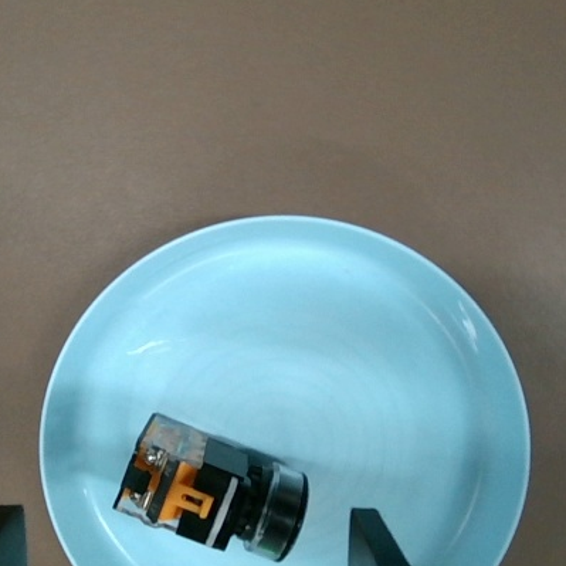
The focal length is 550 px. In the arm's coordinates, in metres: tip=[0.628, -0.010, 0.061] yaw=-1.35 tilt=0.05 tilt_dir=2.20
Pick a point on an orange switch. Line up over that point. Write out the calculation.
Orange switch: pixel (210, 488)
Where the gripper would land: (196, 494)
Gap right in the image: about 0.006 m
Gap up in the image: about 0.002 m
Image right, in the arm's axes = (cos(yaw), sin(yaw)) = (cos(-1.35), sin(-1.35)) = (0.219, -0.976)
Image up, in the arm's axes = (-sin(yaw), cos(yaw)) = (0.976, 0.219)
Move = gap right * image right + gap up * image up = 0.006 * (0.219, -0.976) + 0.002 * (0.976, 0.219) = (0.003, -0.005) m
Target = tip + move = (0.628, -0.010) + (0.003, -0.005) = (0.631, -0.015) m
Length of the move = sqrt(0.003^2 + (-0.005)^2) = 0.006 m
Already lined up (within 0.02 m)? 0.006 < 0.02, so yes
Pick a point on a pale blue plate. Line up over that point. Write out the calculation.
Pale blue plate: pixel (331, 338)
Where the gripper would land: (196, 494)
Gap right in the image: about 0.052 m
Gap up in the image: about 0.052 m
Image right, in the arm's axes = (cos(yaw), sin(yaw)) = (cos(-1.35), sin(-1.35)) = (0.219, -0.976)
Image up, in the arm's axes = (-sin(yaw), cos(yaw)) = (0.976, 0.219)
Move = gap right * image right + gap up * image up = 0.052 * (0.219, -0.976) + 0.052 * (0.976, 0.219) = (0.062, -0.039) m
Target = tip + move = (0.628, -0.010) + (0.062, -0.039) = (0.690, -0.049) m
Length of the move = sqrt(0.062^2 + (-0.039)^2) = 0.073 m
Already lined up (within 0.02 m)? 0.073 >= 0.02, so no
